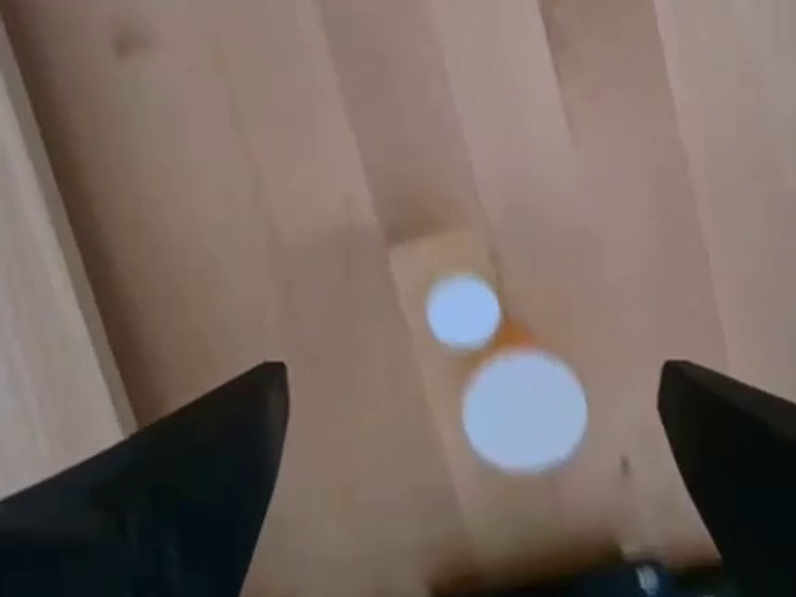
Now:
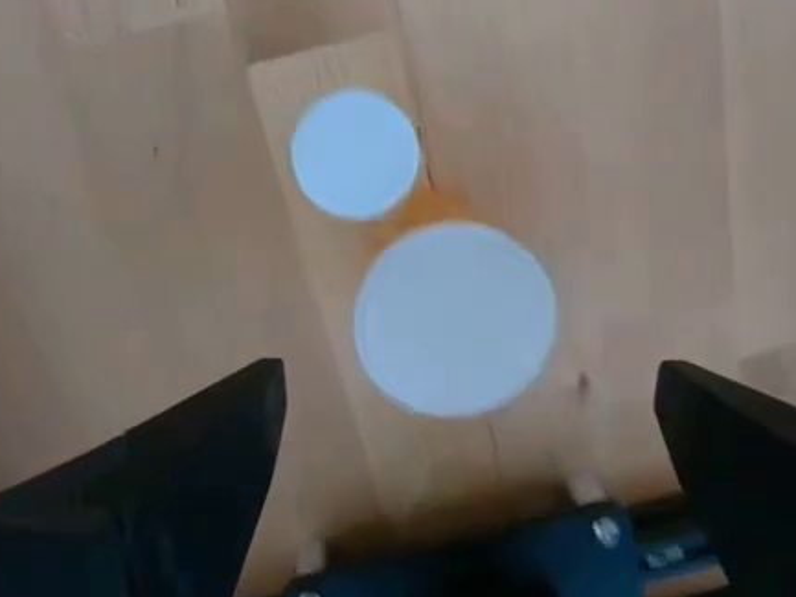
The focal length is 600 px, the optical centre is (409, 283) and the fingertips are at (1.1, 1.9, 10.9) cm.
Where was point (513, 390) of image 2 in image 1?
[559, 453]
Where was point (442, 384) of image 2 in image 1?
[512, 449]
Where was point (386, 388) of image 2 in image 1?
[483, 454]
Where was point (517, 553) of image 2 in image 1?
out of view
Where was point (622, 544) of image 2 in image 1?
[661, 589]
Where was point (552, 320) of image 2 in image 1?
[584, 410]
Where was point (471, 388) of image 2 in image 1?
[530, 452]
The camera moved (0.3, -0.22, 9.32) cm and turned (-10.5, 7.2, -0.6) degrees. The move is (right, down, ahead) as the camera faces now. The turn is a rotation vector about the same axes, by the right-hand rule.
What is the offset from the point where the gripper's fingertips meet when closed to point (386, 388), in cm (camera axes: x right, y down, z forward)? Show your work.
Same point in image 1: (483, 454)
Lens distortion: small
Corrected for the turn = (483, 454) rotated by (10.5, -7.2, 0.6) degrees = (405, 339)
Shift in y = 339 - 388 = -49 px
Pixels from centre = 339 - 283 = 56 px
Depth = (focal length * move down - pixels from centre * move ahead) / shift = (600 * (-0.22) - 56 * 9.32) / (-49) = (-132 - 521.92) / (-49) = -653.92 / (-49) = 13.3 cm
Right of the camera = (x - centre x) * depth / focal length = (386 - 409) * 13.3 / 600 = -0.5 cm
Down from the camera = (y - centre y) * depth / focal length = (388 - 283) * 13.3 / 600 = 2.3 cm
Offset = (right, down, depth) - fingertips = (-0.5, 2.3, 13.3) - (1.1, 1.9, 10.9) = (-1.6, 0.4, 2.4) cm
Would the fingertips close on that exact spot? no
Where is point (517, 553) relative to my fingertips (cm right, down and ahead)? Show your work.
Same point in image 1: out of view, so can't triangulate
Depth ~ 20.7 cm
Right of the camera = (x - centre x) * depth / focal length = (517 - 409) * 20.7 / 600 = 3.7 cm
Down from the camera = (y - centre y) * depth / focal length = (553 - 283) * 20.7 / 600 = 9.3 cm
Offset = (right, down, depth) - fingertips = (3.7, 9.3, 20.7) - (1.1, 1.9, 10.9) = (2.6, 7.4, 9.8) cm
Would the fingertips close on that exact spot? no
